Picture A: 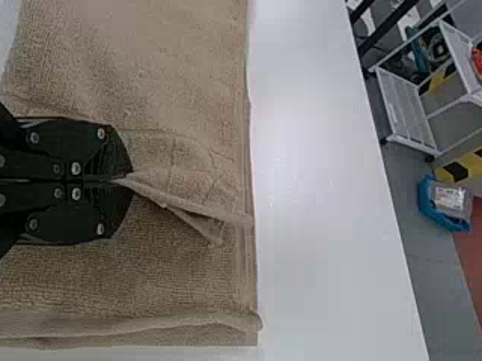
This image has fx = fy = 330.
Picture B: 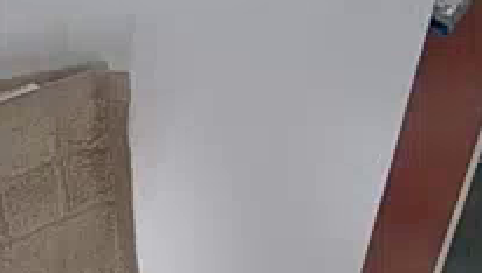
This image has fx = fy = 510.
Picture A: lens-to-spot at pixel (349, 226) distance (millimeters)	306
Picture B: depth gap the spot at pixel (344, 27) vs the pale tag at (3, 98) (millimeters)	150
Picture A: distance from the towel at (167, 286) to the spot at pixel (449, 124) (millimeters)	2182
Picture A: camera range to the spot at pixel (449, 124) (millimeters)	1917
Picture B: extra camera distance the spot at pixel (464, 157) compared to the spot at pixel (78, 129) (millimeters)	2507
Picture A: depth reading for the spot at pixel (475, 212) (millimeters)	2006
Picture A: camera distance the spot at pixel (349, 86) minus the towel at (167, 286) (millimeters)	213
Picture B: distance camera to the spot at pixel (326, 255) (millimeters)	428
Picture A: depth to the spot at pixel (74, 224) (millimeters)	151
